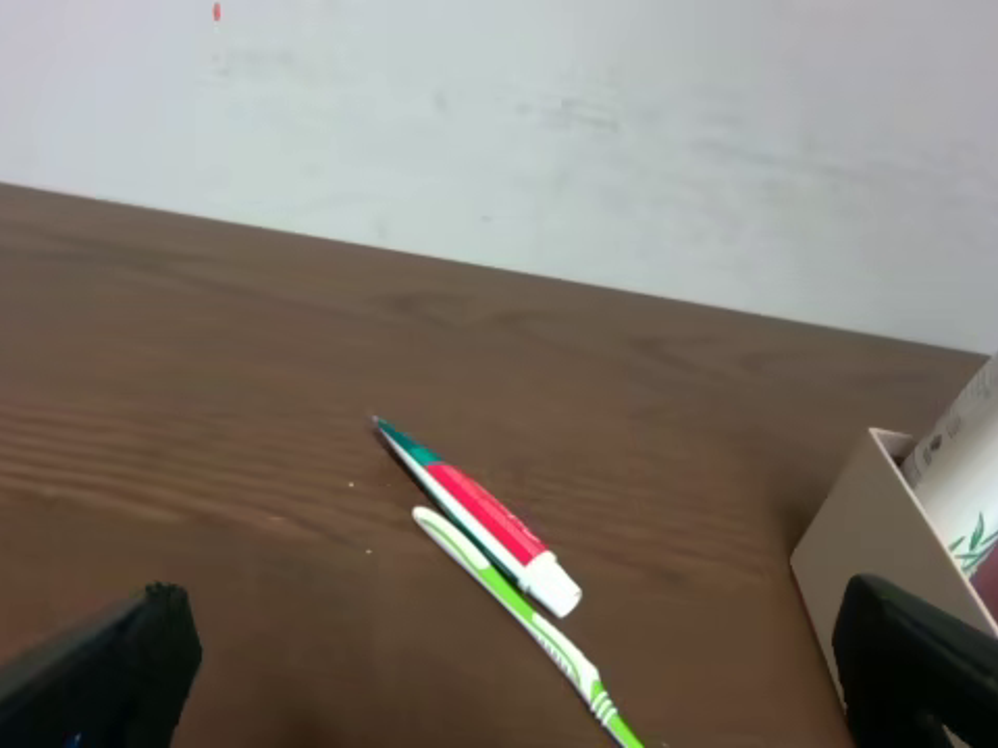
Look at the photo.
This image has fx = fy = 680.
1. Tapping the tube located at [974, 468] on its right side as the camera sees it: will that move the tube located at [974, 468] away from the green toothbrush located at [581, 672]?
No
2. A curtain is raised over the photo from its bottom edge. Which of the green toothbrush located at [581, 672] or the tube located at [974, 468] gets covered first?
The green toothbrush
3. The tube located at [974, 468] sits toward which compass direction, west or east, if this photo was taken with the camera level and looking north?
East
